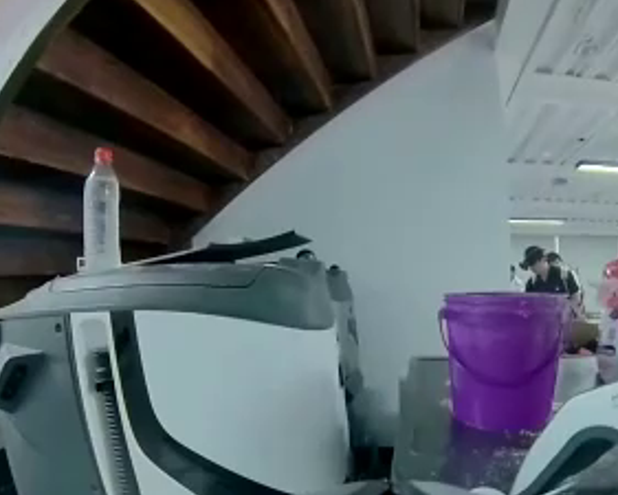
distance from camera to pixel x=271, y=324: 18 inches
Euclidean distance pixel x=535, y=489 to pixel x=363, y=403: 62 inches
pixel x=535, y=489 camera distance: 5 inches
